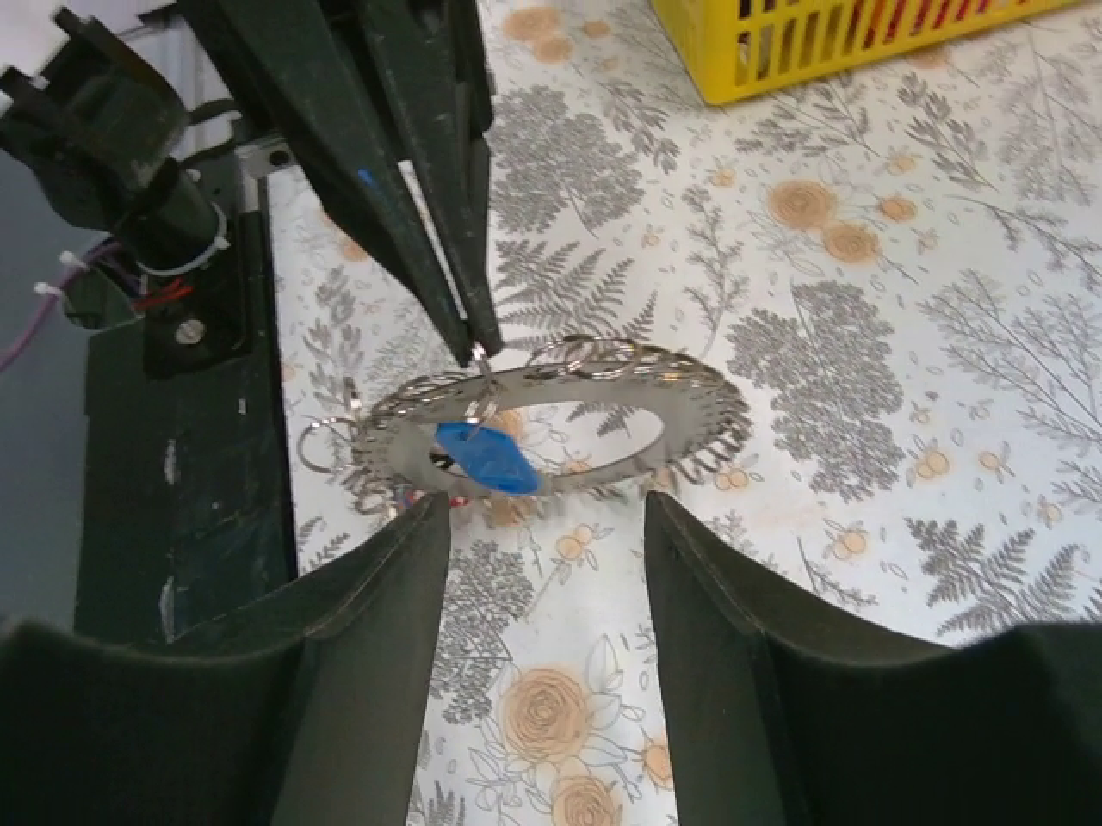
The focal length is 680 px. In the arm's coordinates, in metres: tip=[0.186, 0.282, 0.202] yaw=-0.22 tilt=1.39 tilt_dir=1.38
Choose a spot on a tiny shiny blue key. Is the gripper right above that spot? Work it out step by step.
Tiny shiny blue key: pixel (484, 451)
Where the gripper would land: (608, 659)
Offset right in the picture: about -0.022 m
Offset up in the picture: about 0.028 m
Picture right, in the arm's axes = (cos(yaw), sin(yaw)) = (cos(-0.22), sin(-0.22)) = (0.976, -0.218)
Picture up, in the arm's axes = (-sin(yaw), cos(yaw)) = (0.218, 0.976)
Move = offset right * picture right + offset up * picture up = -0.022 * (0.976, -0.218) + 0.028 * (0.218, 0.976) = (-0.015, 0.032) m
Goal = tip + move = (0.186, 0.282) + (-0.015, 0.032) = (0.171, 0.314) m
Length of the move = sqrt((-0.015)^2 + 0.032^2) = 0.035 m
Lined up (within 0.02 m)? 0.035 >= 0.02, so no
